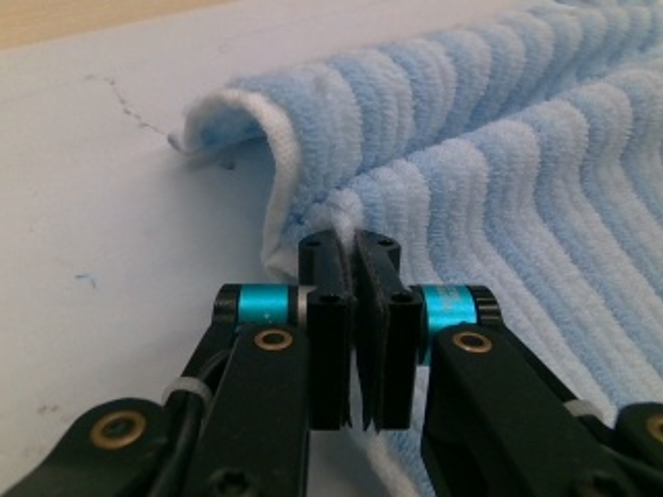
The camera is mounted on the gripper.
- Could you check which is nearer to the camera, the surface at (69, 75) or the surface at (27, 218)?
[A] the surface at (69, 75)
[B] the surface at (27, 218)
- B
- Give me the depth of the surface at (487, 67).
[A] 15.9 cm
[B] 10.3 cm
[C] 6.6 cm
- A
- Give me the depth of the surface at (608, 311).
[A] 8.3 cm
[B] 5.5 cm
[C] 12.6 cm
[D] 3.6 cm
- C
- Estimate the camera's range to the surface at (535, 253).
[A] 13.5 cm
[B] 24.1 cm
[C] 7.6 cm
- A
